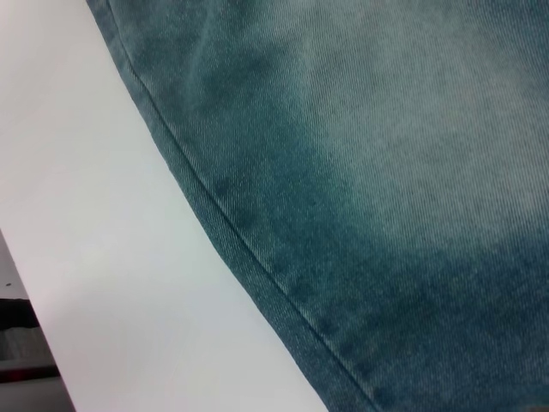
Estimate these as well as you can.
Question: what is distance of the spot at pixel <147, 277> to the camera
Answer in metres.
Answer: 0.272

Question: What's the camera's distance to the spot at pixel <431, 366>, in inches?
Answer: 8.1

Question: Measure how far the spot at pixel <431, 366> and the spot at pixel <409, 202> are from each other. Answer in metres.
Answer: 0.066

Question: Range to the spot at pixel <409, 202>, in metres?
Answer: 0.219

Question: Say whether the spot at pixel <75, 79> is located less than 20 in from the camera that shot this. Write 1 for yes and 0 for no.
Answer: 1

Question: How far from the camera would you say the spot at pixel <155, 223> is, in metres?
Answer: 0.276

